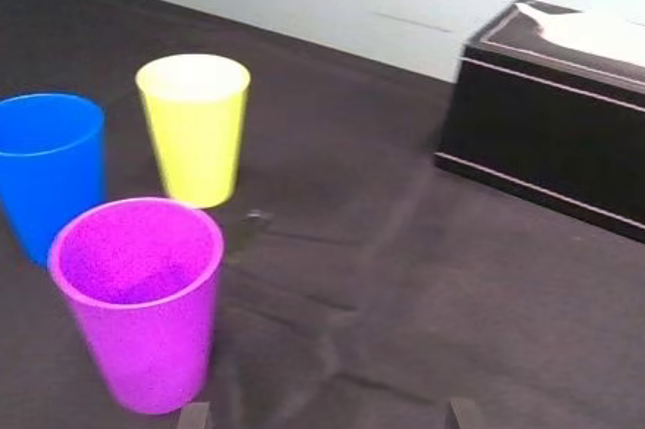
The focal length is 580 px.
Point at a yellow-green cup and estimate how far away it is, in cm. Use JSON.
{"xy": [194, 122], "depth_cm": 32.6}
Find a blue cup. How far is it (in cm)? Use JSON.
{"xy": [40, 165], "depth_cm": 27.1}
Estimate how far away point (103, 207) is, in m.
0.240
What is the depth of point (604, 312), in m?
0.324
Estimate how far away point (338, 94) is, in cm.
51.3
